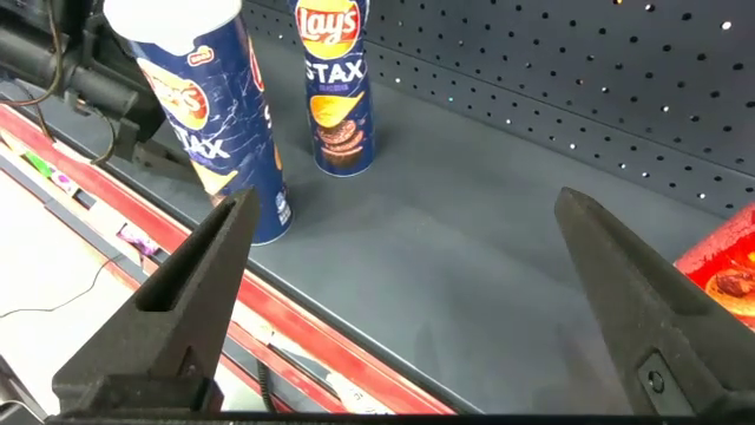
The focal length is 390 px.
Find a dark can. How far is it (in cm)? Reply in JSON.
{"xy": [197, 65], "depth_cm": 20.5}
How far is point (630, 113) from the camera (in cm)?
36.4
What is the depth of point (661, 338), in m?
0.075
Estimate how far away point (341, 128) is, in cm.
35.0
